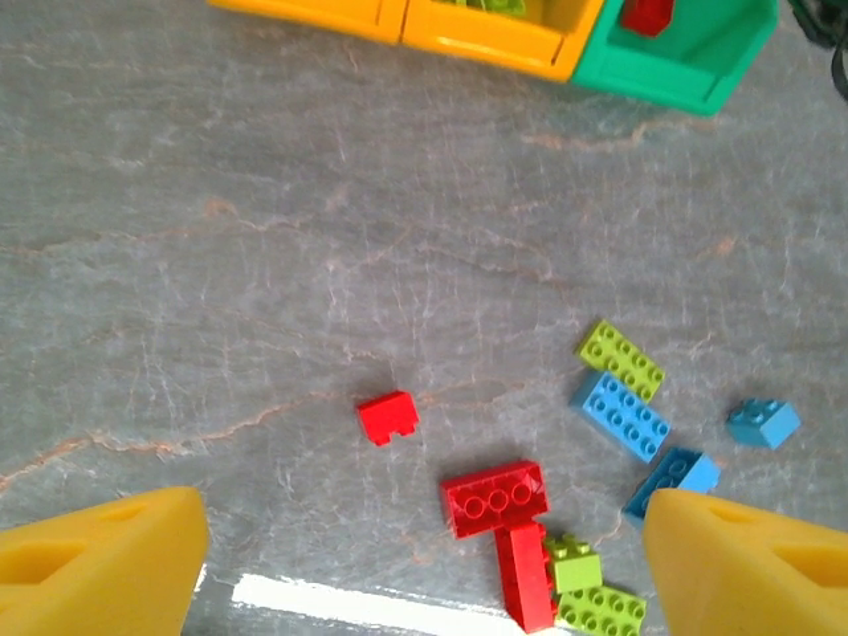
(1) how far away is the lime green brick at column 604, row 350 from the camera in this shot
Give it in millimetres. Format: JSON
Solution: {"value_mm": 367}
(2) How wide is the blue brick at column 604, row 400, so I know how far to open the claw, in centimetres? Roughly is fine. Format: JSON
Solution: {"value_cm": 3}
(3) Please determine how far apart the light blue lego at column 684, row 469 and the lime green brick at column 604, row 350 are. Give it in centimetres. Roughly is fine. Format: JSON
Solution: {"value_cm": 10}
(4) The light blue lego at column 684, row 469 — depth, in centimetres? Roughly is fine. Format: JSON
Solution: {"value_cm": 36}
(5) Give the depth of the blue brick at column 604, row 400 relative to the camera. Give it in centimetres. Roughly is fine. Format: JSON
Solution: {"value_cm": 35}
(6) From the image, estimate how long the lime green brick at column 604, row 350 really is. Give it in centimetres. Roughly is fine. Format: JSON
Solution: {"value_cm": 6}
